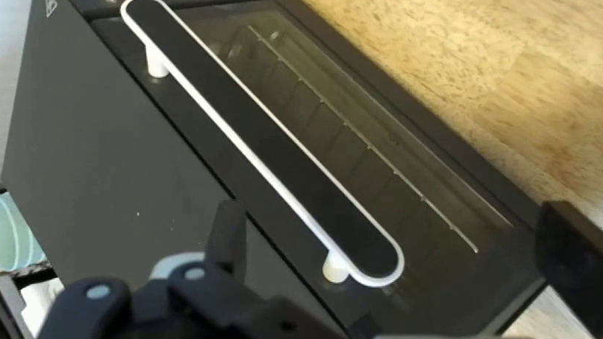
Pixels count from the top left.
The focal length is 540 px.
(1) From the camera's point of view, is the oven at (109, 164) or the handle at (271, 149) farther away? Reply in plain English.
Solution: The oven, I'd say.
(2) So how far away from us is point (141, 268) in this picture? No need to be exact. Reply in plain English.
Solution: Depth: 336 millimetres.
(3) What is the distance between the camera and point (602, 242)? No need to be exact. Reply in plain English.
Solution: The depth is 131 millimetres.
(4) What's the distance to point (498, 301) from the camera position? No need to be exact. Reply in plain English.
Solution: 287 millimetres, roughly.
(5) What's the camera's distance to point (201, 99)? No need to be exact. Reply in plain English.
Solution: It's roughly 248 millimetres from the lens.
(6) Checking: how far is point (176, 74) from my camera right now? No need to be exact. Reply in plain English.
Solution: Estimated at 256 millimetres.
